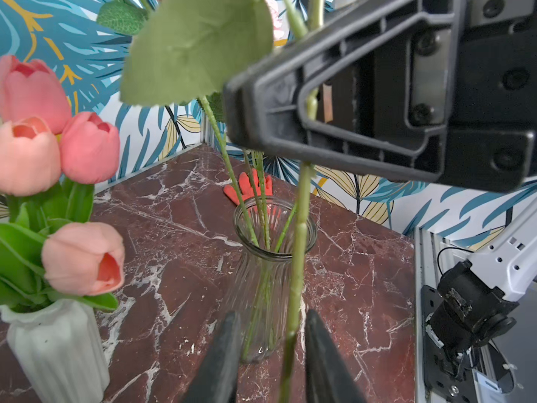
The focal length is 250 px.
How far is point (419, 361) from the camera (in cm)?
41.7
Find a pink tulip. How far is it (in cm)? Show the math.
Location: (83, 252)
Opposite edges: (42, 260), (124, 257)
Size in the image = √((124 − 42)² + (260 − 257)²) = 82 px
Real size ≈ 3.9 cm
Depth = focal length × real size / size in the image = 250 × 3.9 / 82 = 11.9 cm
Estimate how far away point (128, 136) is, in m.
0.667
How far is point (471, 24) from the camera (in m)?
0.091
